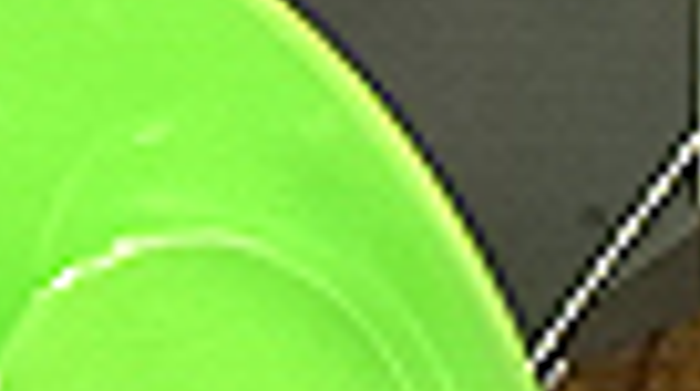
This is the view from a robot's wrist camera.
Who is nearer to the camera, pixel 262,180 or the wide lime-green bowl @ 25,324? Pixel 262,180 is in front.
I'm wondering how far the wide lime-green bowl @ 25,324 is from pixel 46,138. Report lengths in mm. Looks like 41 mm.
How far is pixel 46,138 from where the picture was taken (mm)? 180 mm or so.
